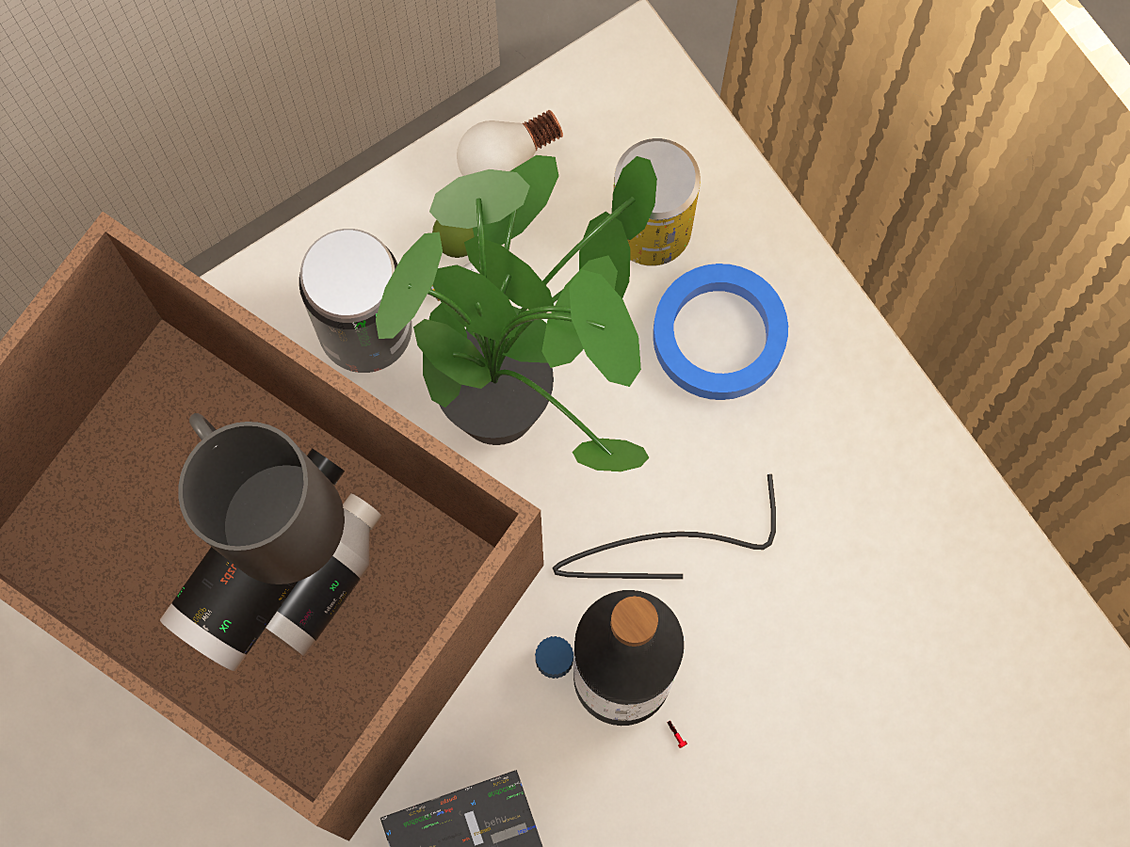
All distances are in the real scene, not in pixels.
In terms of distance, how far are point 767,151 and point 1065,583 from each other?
2.168 feet

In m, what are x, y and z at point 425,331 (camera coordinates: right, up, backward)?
(-0.102, 0.067, -1.533)

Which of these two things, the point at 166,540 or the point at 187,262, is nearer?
the point at 166,540

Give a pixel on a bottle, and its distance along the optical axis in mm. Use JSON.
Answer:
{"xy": [626, 656], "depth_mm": 1407}

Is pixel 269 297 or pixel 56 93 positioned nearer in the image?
pixel 269 297

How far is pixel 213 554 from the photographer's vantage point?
5.080 ft

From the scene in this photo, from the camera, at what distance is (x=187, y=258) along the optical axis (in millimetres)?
2427

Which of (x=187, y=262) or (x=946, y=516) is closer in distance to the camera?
(x=946, y=516)

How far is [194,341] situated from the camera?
1.703m

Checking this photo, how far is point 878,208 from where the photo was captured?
195.3cm

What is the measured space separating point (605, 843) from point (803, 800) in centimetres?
15.6

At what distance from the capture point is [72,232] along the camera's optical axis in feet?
7.159

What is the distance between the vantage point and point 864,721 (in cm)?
163.5

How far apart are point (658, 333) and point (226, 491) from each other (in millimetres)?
376

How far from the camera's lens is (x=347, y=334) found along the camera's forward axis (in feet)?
5.211

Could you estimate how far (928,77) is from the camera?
5.468 ft

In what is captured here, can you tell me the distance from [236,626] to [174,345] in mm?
279

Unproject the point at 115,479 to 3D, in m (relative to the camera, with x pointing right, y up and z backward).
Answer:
(-0.357, -0.045, -1.677)
